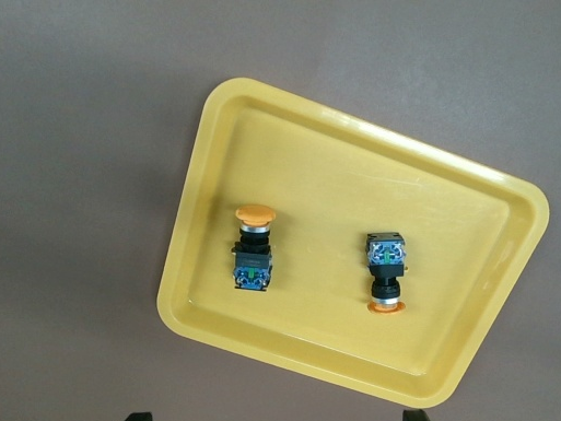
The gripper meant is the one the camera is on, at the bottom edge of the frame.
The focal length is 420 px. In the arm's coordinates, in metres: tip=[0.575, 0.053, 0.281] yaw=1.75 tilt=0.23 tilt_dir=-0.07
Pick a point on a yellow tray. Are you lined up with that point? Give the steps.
Yellow tray: at (341, 179)
Where the gripper would land: (308, 231)
Gap right in the picture: about 0.034 m
Gap up in the picture: about 0.052 m
Picture right, in the arm's axes = (cos(yaw), sin(yaw)) = (cos(1.75), sin(1.75)) = (-0.178, 0.984)
Picture up, in the arm's axes = (-sin(yaw), cos(yaw)) = (-0.984, -0.178)
Move = gap right * picture right + gap up * picture up = 0.034 * (-0.178, 0.984) + 0.052 * (-0.984, -0.178) = (-0.057, 0.024) m
New position = tip + move = (0.575, 0.053) + (-0.057, 0.024) = (0.518, 0.077) m
Length of the move = sqrt((-0.057)^2 + 0.024^2) = 0.062 m
Lined up (within 0.02 m)? 0.062 >= 0.02, so no
